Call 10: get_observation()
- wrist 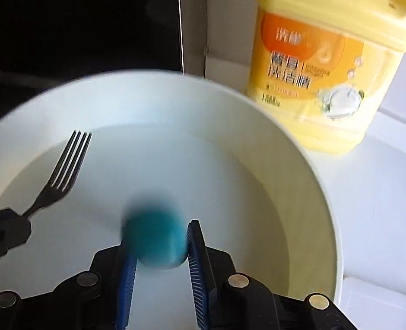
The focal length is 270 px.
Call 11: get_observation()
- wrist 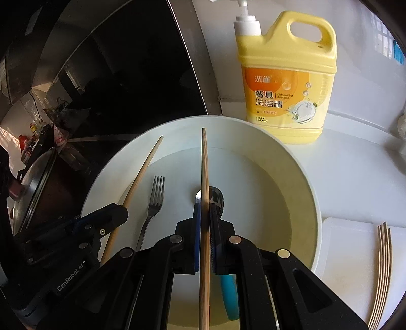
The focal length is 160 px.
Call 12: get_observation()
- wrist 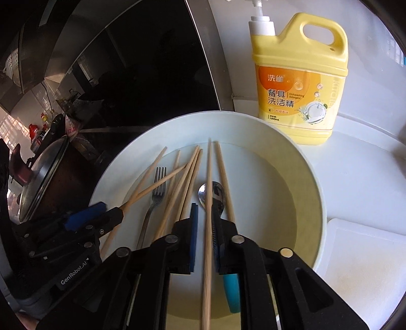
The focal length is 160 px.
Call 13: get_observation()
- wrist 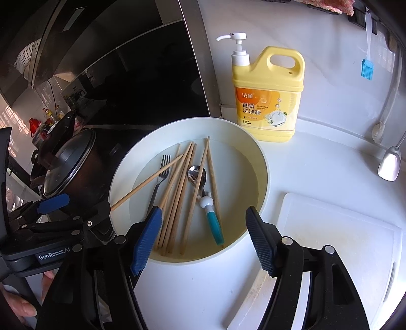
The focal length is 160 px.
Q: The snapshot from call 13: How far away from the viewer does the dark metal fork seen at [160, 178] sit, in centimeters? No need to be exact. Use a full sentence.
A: From the lens, the dark metal fork seen at [160, 178] is about 32 cm away.
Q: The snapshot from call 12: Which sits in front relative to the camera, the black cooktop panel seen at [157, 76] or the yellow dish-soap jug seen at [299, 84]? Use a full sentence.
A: Checking the black cooktop panel seen at [157, 76] against the yellow dish-soap jug seen at [299, 84], the one with less depth is the yellow dish-soap jug.
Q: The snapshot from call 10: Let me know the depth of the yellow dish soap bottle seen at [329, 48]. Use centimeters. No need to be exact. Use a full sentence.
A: The z-distance from the camera to the yellow dish soap bottle seen at [329, 48] is 18 cm.
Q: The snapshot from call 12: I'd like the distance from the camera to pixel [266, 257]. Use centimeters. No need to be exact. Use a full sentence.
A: The distance from the camera to pixel [266, 257] is 7 cm.
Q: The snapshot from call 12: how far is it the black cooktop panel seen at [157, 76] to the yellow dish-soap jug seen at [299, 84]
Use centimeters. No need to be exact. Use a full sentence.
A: The direct distance between the black cooktop panel seen at [157, 76] and the yellow dish-soap jug seen at [299, 84] works out to 23 cm.
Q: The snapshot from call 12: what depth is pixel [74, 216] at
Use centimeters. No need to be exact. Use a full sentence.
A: Pixel [74, 216] appears at a camera distance of 12 cm.
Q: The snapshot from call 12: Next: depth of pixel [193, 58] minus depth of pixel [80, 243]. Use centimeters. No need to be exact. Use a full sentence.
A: Taking pixel [80, 243] as the reference, pixel [193, 58] is farther away by 11 cm.
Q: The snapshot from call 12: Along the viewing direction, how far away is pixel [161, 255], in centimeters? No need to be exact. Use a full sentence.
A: The camera depth at pixel [161, 255] is 6 cm.
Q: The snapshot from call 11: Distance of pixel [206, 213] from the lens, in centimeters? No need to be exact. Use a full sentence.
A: Seen from the camera, pixel [206, 213] lies at a depth of 12 cm.
